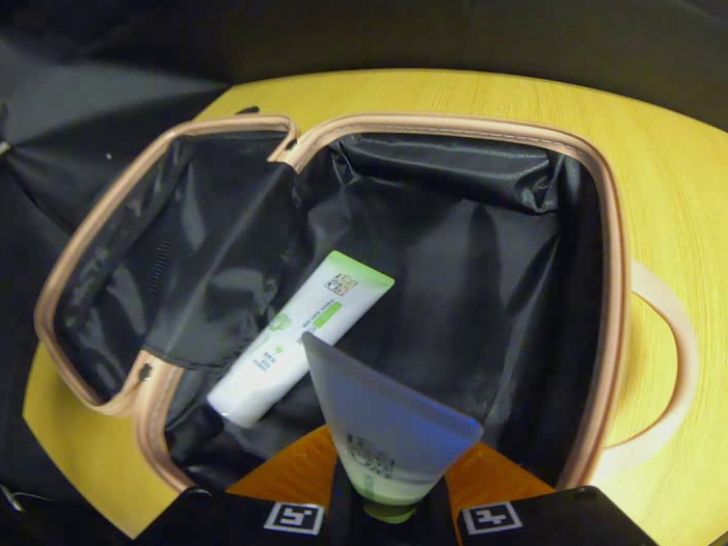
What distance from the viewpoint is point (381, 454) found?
0.234 ft

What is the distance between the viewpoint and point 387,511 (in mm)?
74

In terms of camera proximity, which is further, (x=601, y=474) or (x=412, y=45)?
(x=412, y=45)

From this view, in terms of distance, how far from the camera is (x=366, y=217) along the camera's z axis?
26.0cm

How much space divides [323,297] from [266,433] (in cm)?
11.2

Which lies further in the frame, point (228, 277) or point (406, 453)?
point (228, 277)

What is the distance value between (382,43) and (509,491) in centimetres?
49.1

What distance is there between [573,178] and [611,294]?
0.108m

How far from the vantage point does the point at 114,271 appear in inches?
10.05

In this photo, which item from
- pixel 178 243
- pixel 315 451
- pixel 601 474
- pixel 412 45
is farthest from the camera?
pixel 412 45

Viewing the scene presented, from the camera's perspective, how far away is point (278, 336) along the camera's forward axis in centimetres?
20.0

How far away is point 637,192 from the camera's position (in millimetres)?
224

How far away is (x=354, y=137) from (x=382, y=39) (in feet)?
0.752

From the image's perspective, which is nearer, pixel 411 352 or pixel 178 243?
pixel 411 352

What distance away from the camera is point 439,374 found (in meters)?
0.185

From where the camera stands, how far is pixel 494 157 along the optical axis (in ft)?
0.692

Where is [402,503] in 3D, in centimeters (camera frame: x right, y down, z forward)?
(1.0, 7.8, 7.6)

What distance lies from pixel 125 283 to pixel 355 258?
0.704 feet

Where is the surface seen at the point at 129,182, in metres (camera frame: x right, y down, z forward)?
(-0.267, -0.116, 0.294)

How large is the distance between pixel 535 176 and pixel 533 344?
0.133 metres

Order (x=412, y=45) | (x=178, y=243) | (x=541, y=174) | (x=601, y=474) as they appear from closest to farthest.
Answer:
(x=601, y=474)
(x=541, y=174)
(x=178, y=243)
(x=412, y=45)

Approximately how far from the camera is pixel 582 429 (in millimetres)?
106

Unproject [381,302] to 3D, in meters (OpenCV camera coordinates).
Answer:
(0.012, 0.022, 0.220)
